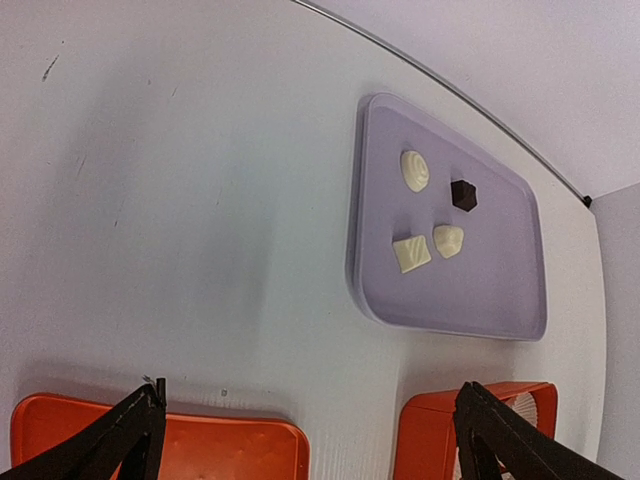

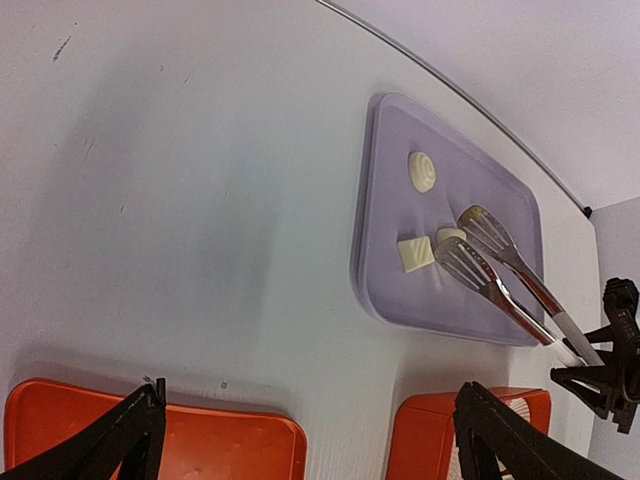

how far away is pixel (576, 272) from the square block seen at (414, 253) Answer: 46.7 centimeters
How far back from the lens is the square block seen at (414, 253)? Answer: 26.9 centimeters
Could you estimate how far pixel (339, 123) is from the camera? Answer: 28.0 centimeters
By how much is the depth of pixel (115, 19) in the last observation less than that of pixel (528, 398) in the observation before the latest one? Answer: 8.5 centimeters
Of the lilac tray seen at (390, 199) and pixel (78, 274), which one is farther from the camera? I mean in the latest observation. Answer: The lilac tray seen at (390, 199)
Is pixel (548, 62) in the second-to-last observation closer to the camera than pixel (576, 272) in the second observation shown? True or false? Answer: True
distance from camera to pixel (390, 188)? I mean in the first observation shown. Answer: 29.2 centimeters
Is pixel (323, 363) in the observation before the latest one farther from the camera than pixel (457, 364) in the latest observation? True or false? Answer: False
